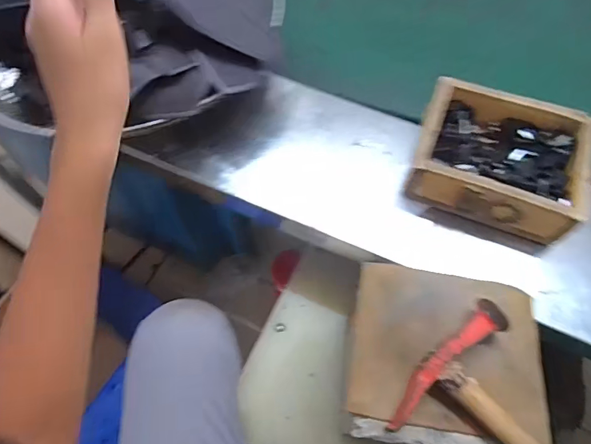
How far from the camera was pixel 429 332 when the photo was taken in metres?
0.425

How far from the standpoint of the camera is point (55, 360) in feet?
0.960

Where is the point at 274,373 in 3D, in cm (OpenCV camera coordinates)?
(-2.7, 19.4, 55.1)

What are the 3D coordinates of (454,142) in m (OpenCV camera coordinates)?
(0.194, -0.097, 0.538)

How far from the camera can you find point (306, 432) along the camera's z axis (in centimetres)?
52.1

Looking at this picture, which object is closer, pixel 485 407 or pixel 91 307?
pixel 91 307

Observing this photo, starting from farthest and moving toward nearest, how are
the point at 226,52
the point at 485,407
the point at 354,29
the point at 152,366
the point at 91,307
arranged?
1. the point at 354,29
2. the point at 226,52
3. the point at 152,366
4. the point at 485,407
5. the point at 91,307

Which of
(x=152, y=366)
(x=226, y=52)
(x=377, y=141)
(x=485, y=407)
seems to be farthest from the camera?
(x=377, y=141)

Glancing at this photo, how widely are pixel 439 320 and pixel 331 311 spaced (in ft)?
0.581

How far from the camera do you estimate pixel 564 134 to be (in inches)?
20.18

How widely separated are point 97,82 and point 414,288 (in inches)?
13.28

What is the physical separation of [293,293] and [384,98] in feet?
1.331

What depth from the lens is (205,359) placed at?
47.0 centimetres

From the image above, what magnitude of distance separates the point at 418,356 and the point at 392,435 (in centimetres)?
7.5

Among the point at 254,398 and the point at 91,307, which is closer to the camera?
the point at 91,307

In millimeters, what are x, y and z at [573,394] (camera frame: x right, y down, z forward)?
(563, 350, 890)

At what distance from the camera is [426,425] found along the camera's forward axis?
0.387 meters

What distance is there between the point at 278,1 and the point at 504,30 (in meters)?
0.366

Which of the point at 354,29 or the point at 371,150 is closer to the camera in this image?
the point at 371,150

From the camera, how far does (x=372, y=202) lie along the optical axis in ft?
1.913

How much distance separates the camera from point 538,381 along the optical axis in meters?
0.417

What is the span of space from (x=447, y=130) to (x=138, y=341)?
0.441 m

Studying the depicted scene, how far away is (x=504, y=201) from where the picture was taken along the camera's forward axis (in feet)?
1.522
